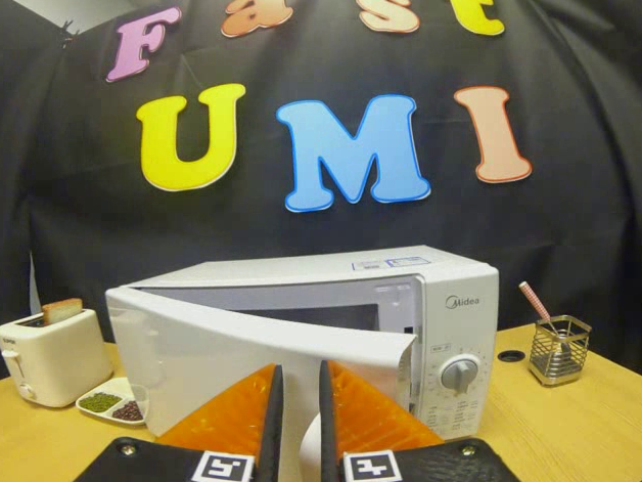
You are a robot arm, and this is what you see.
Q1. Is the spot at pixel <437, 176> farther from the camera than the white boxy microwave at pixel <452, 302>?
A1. Yes.

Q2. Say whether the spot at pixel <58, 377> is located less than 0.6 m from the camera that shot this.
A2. Yes.

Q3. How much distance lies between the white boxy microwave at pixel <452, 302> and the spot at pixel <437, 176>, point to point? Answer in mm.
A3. 502 mm.

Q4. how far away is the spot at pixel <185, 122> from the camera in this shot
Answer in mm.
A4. 747 mm.

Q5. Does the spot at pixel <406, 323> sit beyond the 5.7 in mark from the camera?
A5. Yes.

